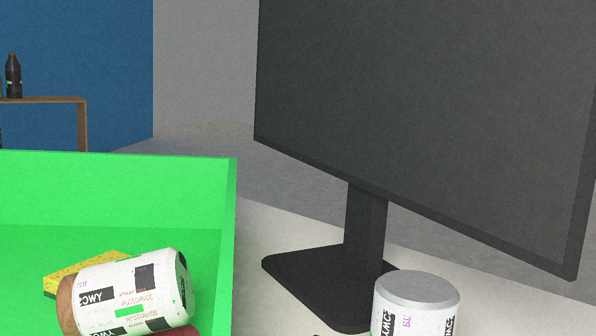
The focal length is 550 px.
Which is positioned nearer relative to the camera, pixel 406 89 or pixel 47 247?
pixel 406 89

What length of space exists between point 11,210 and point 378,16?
0.630 m

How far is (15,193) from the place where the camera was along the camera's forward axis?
2.810ft

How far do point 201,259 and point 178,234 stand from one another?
10.4 centimetres

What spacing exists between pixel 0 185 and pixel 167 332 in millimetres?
456

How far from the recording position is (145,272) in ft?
1.681

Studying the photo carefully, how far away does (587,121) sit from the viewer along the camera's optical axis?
0.427 m

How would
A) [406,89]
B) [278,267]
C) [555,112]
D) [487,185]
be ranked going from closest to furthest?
1. [555,112]
2. [487,185]
3. [406,89]
4. [278,267]

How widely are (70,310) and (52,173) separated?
405 millimetres

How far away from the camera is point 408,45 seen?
598 mm

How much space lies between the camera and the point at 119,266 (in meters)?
0.524

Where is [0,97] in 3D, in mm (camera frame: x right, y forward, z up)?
(-1176, 2198, 281)

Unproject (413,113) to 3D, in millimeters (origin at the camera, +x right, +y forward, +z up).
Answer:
(124, 597, 58)

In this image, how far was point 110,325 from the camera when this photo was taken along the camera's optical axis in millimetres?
507

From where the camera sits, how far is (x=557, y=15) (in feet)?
1.452

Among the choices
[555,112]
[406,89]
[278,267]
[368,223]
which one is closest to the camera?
[555,112]

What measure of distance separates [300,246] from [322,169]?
0.154 meters

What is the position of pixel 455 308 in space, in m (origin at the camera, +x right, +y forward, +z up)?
(0.134, 0.469, -0.118)

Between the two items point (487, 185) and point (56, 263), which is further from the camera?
point (56, 263)

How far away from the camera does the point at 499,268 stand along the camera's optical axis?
276.5 centimetres

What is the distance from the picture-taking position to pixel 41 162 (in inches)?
33.43

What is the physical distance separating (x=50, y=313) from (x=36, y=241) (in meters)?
0.229
